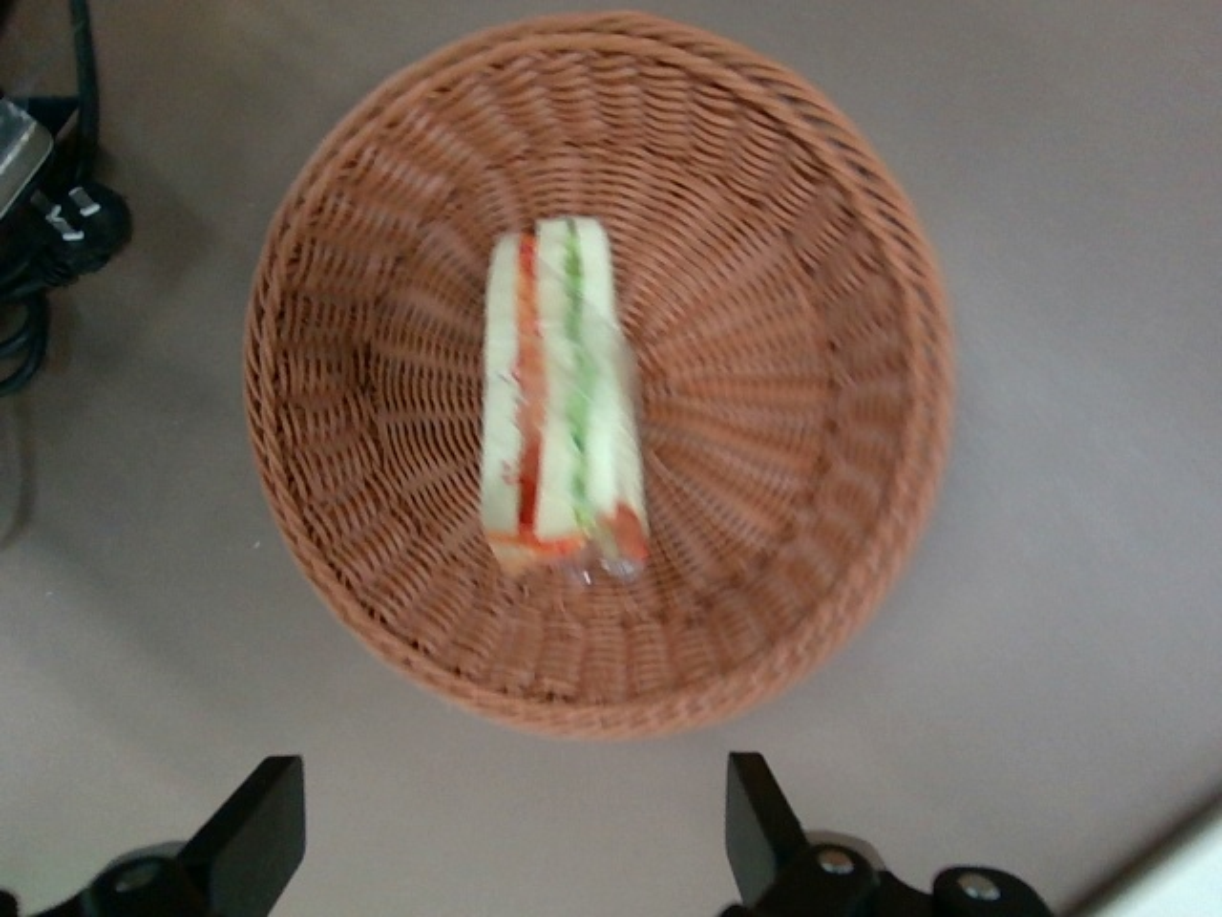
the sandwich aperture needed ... 0.056 m
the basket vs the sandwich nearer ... the sandwich
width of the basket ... 0.293 m
